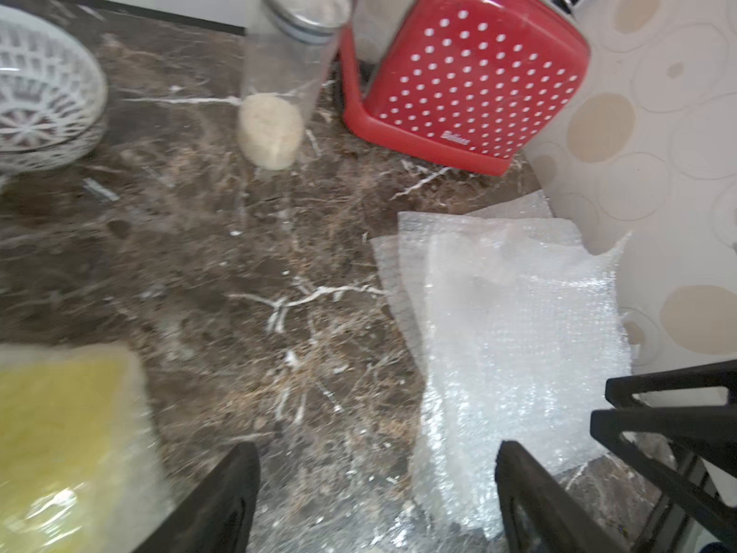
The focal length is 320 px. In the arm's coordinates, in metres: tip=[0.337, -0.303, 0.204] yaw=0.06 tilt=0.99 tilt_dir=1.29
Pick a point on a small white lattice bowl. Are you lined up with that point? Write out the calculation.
Small white lattice bowl: pixel (19, 87)
Where the gripper would land if it went straight down: (266, 448)
Error right in the image ~ -0.217 m
Error up in the image ~ 0.230 m
Image right, in the arm's axes = (cos(yaw), sin(yaw)) = (cos(0.06), sin(0.06)) = (0.998, 0.060)
Image up, in the arm's axes = (-sin(yaw), cos(yaw)) = (-0.060, 0.998)
Move = error right * image right + error up * image up = -0.217 * (0.998, 0.060) + 0.230 * (-0.060, 0.998) = (-0.230, 0.217) m
New position = tip + move = (0.337, -0.303) + (-0.230, 0.217) = (0.107, -0.086) m
Length of the move = sqrt((-0.230)**2 + 0.217**2) = 0.316 m
Lined up (within 0.02 m)? 0.316 >= 0.02, so no
